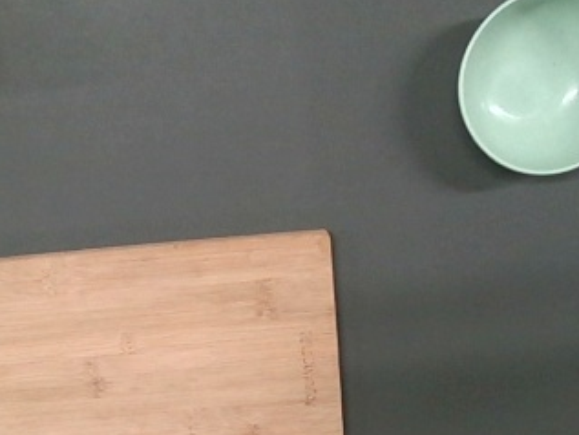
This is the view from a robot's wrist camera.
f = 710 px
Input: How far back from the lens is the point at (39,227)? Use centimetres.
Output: 59.3 cm.
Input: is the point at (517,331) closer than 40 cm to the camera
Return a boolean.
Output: False
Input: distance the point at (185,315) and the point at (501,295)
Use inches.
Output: 10.8 in.
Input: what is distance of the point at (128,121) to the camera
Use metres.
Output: 0.583 m.
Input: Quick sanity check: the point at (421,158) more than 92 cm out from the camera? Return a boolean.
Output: False
